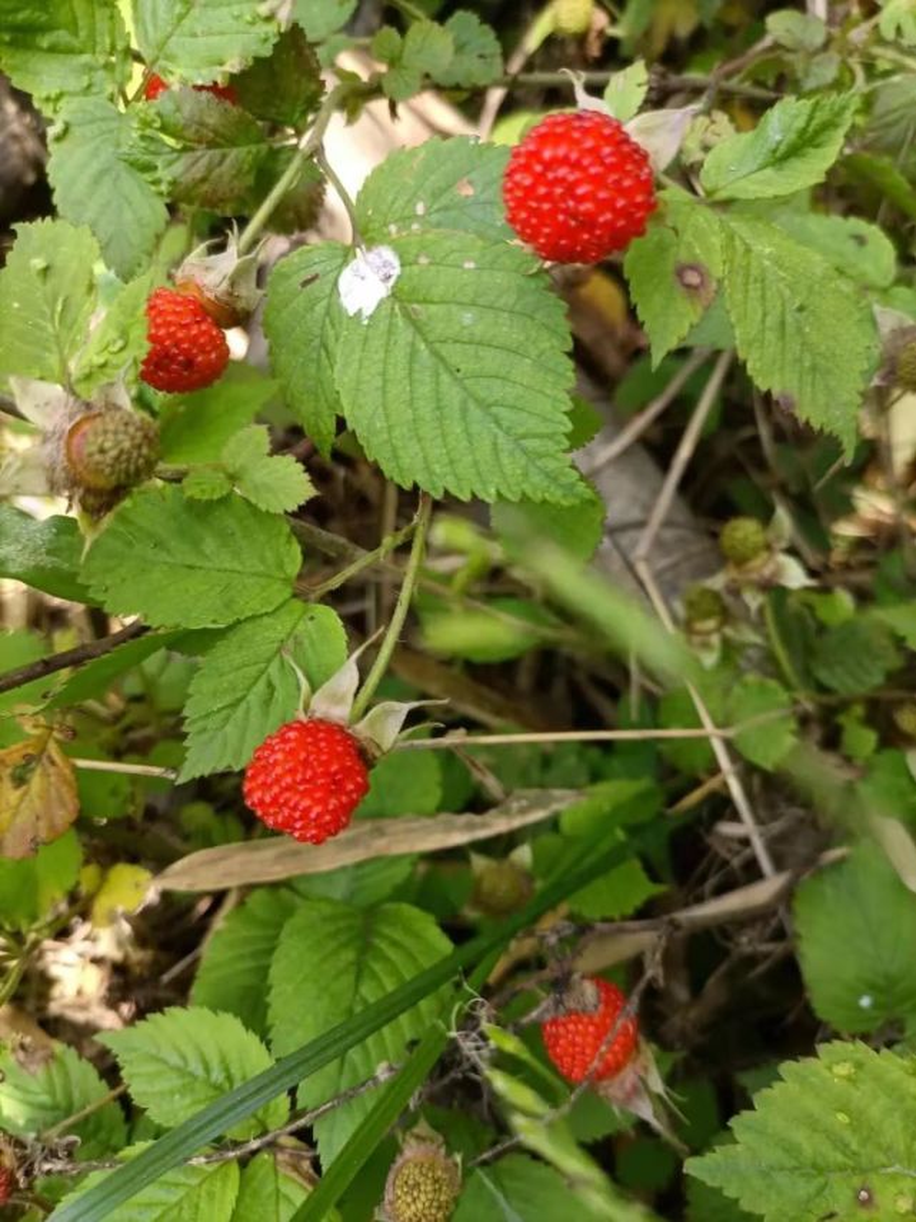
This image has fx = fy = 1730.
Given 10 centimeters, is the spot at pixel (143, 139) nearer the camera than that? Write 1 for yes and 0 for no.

0

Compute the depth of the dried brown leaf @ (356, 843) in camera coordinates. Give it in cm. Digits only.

29.5

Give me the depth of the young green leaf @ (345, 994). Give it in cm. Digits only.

27.2

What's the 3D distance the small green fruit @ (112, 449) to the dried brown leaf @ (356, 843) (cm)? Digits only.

9.3

